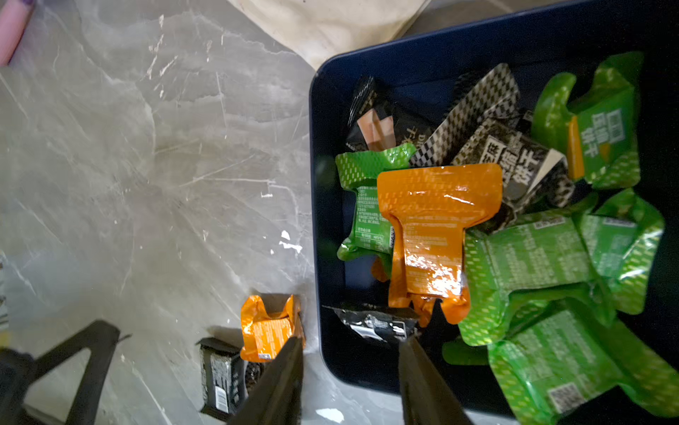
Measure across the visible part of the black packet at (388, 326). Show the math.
Physical span ≈ 4.4 cm
Edges: (342, 322), (417, 329)
Span in the image = √((417 − 342)² + (329 − 322)²) = 75 px
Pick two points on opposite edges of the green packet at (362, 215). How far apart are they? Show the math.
Physical span ≈ 7.5 cm
Edges: (354, 258), (376, 151)
Span in the image = √((376 − 354)² + (258 − 151)²) = 109 px
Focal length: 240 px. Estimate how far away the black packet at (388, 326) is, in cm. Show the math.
Depth = focal length × physical span / span in the image = 240 × 4.4 / 75 = 14.1 cm
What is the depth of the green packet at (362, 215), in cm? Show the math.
Depth = focal length × physical span / span in the image = 240 × 7.5 / 109 = 16.5 cm
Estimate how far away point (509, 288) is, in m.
0.131
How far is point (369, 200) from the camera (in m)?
0.171
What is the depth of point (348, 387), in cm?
21.5
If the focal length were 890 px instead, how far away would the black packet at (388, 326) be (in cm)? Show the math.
Depth = focal length × physical span / span in the image = 890 × 4.4 / 75 = 52.2 cm
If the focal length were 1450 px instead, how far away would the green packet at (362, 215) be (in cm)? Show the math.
Depth = focal length × physical span / span in the image = 1450 × 7.5 / 109 = 99.8 cm
